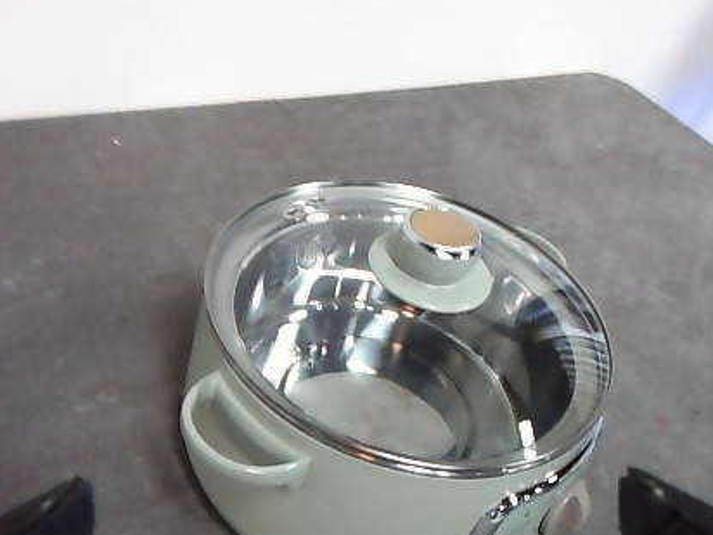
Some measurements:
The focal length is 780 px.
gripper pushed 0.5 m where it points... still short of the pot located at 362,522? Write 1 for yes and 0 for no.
0

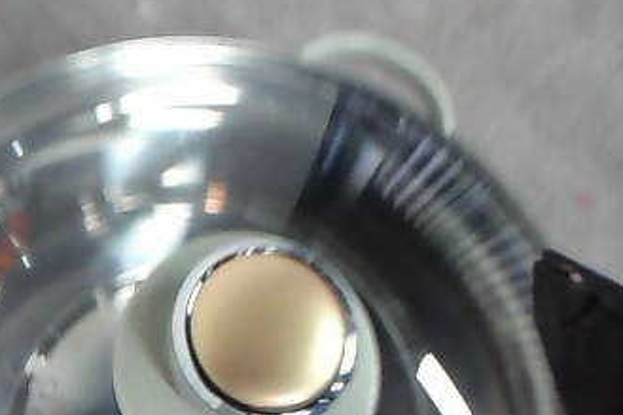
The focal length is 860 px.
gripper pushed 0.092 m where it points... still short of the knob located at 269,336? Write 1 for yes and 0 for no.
0

